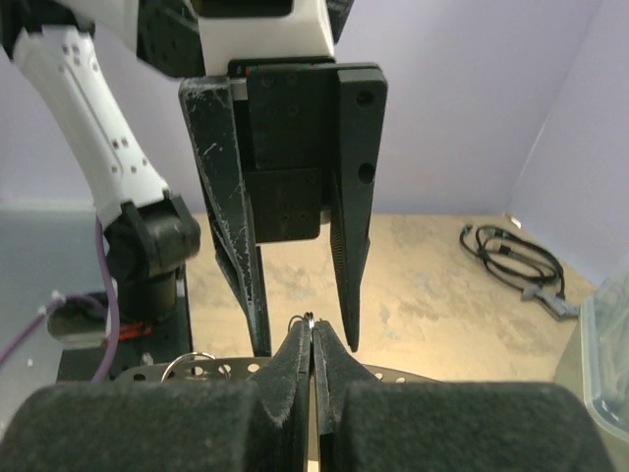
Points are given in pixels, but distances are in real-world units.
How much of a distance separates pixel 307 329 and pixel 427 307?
20.74 inches

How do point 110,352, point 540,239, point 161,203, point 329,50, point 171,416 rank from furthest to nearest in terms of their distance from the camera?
point 540,239 > point 161,203 > point 110,352 > point 329,50 > point 171,416

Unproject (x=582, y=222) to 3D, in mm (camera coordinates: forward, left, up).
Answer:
(820, -521, 26)

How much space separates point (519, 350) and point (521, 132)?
1.727ft

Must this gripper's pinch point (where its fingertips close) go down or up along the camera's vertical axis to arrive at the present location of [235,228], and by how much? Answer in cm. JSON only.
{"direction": "up", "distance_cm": 3.1}

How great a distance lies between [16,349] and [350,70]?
0.446 m

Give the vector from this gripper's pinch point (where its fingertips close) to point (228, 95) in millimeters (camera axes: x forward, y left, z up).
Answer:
(29, 35, 86)

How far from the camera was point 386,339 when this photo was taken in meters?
0.548

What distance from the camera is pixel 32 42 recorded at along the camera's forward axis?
0.398 meters

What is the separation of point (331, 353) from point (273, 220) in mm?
140

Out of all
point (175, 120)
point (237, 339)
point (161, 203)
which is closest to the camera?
point (161, 203)

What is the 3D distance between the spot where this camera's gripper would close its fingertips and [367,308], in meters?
0.460

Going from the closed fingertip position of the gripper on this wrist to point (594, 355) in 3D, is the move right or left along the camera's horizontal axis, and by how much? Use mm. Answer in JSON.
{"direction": "right", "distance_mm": 271}

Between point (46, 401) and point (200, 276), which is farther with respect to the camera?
point (200, 276)

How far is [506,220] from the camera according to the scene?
95.4cm

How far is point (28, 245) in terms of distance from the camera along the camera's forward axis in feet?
1.922

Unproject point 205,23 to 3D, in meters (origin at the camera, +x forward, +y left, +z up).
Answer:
(0.181, 0.046, 0.090)

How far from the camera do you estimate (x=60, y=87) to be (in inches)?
16.05

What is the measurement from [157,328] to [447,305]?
40.6cm

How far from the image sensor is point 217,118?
0.590 feet

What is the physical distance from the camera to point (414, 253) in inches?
29.58

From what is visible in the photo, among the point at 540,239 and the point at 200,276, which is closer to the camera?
the point at 200,276

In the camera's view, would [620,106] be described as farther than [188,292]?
Yes

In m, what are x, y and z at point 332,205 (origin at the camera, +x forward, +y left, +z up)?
(0.211, -0.009, 0.015)

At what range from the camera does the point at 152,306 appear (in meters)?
0.474

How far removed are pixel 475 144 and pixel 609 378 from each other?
0.611 m

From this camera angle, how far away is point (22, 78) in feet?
1.962
